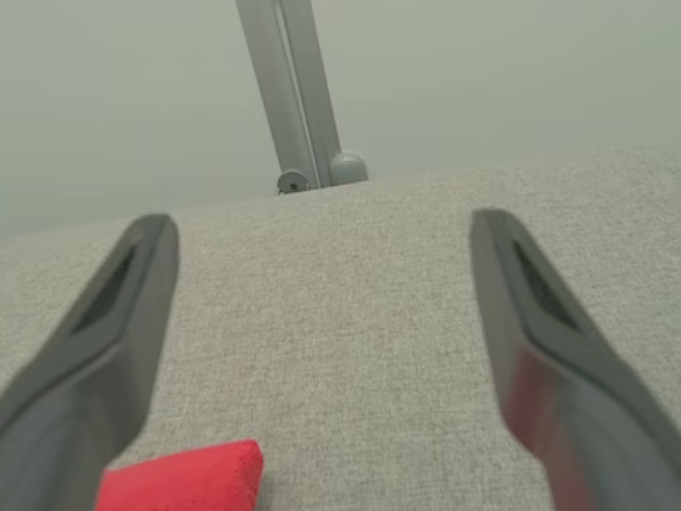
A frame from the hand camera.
Q: please estimate depth for the surface at (306, 325)
Use cm. Answer in a sentence.
A: The surface at (306, 325) appears at a camera distance of 34.5 centimeters.
Q: please estimate depth for the surface at (334, 362)
Use cm. Answer in a sentence.
A: The surface at (334, 362) appears at a camera distance of 31.9 centimeters.
Q: please estimate depth for the surface at (194, 29)
Use cm. Answer in a sentence.
A: The surface at (194, 29) appears at a camera distance of 73.7 centimeters.
Q: please estimate depth for the surface at (276, 380)
Use cm. Answer in a sentence.
A: The surface at (276, 380) appears at a camera distance of 31.7 centimeters.
Q: please estimate depth for the surface at (592, 103)
Use cm. Answer in a sentence.
A: The surface at (592, 103) appears at a camera distance of 77.5 centimeters.
